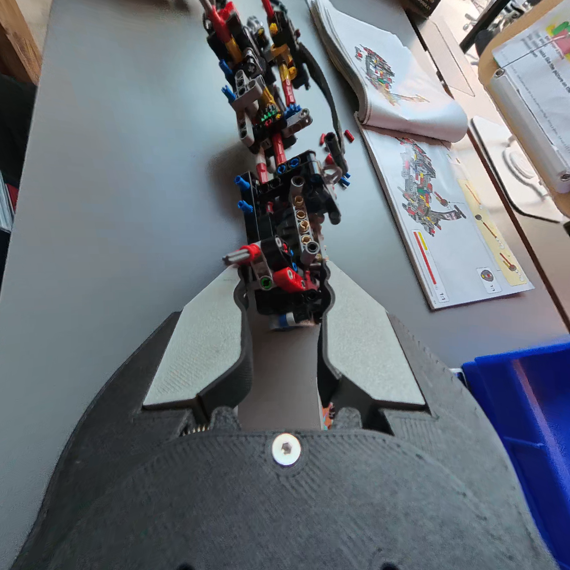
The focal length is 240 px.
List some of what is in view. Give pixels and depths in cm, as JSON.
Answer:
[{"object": "brick model", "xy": [277, 215], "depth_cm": 14.1}]

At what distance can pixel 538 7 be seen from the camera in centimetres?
35.2

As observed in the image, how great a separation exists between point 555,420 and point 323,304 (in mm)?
335

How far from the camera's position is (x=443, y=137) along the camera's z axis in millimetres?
363

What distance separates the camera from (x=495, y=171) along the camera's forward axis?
1.380 feet

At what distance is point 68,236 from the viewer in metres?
0.151

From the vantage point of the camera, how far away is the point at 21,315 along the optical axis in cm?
13.0

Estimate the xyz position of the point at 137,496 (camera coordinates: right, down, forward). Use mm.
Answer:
(-27, 38, 43)

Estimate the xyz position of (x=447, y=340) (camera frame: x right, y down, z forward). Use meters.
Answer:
(0.163, 0.056, 0.240)

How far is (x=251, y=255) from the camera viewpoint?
0.371ft

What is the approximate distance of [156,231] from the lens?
0.567ft

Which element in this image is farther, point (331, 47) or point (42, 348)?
point (331, 47)

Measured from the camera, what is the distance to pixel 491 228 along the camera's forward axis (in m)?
0.340

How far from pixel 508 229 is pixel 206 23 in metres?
0.455

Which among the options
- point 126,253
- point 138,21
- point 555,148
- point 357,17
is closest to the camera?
point 126,253

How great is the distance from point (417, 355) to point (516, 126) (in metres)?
0.486

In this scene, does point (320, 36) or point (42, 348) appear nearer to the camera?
point (42, 348)

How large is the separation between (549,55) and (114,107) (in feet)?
1.856
